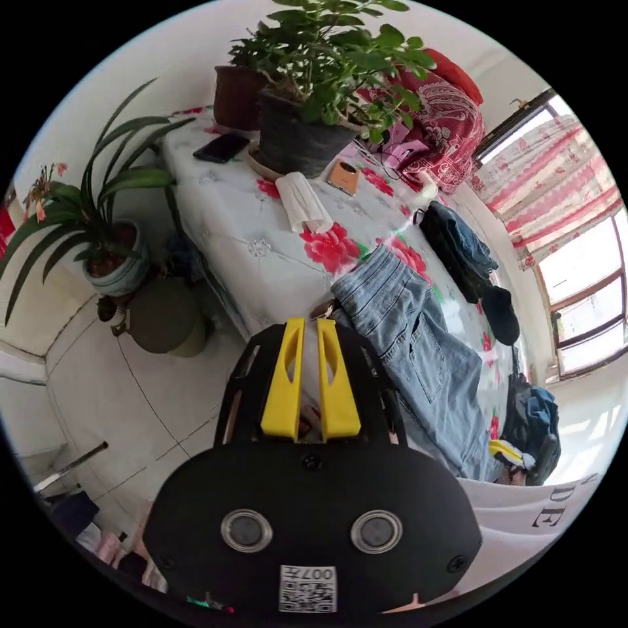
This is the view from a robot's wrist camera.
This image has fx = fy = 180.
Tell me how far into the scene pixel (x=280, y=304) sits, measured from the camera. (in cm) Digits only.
29.2
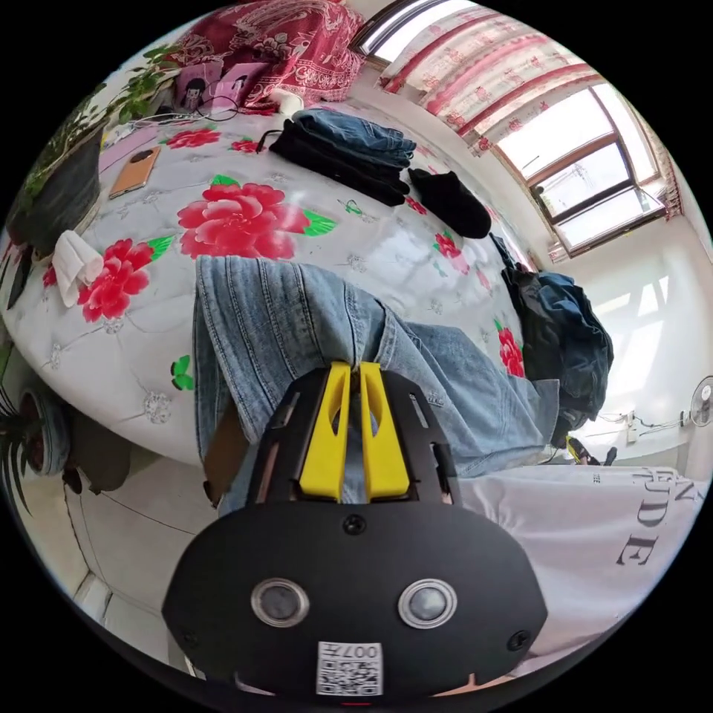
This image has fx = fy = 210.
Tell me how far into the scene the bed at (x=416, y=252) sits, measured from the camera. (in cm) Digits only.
48.4
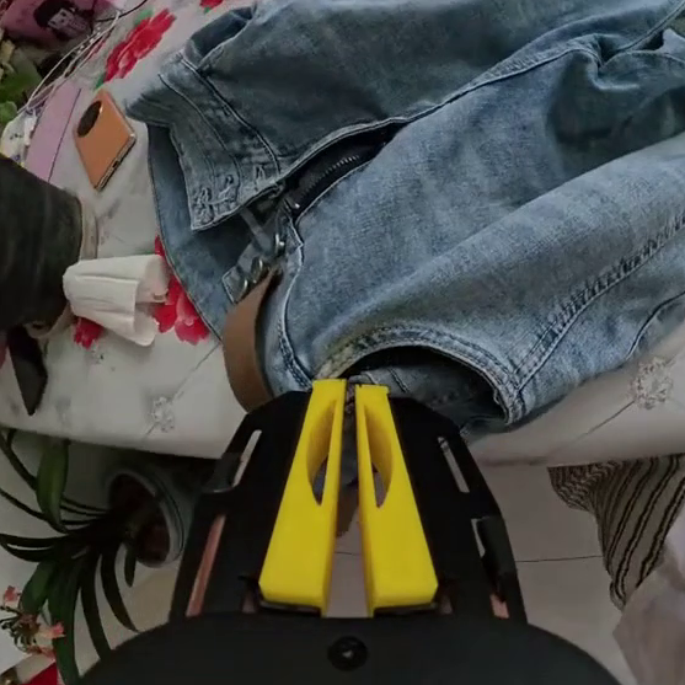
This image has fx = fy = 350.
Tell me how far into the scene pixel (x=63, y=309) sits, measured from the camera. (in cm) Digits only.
36.1
